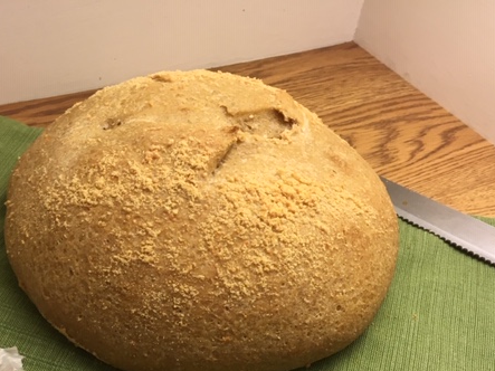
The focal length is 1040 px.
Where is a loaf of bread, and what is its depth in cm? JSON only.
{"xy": [199, 228], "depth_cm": 50.9}
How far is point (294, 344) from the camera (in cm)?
51.8
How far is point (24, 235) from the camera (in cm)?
54.4
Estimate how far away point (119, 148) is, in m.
0.53
